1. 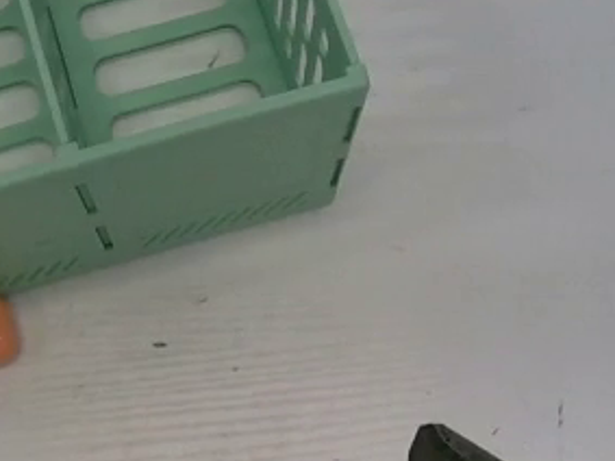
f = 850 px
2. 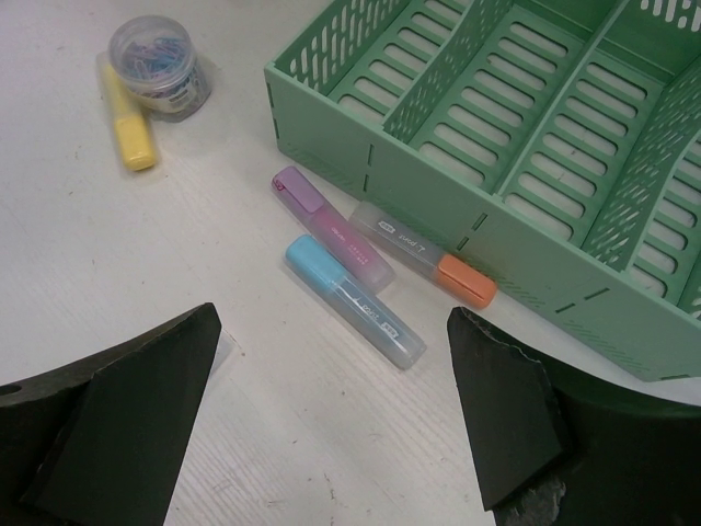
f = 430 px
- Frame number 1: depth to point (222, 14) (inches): 13.1
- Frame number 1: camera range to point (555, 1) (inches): 13.8
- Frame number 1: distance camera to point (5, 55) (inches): 12.7
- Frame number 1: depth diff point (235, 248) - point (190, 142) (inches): 3.0
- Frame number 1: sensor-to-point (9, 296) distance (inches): 11.6
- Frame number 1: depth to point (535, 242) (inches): 12.5
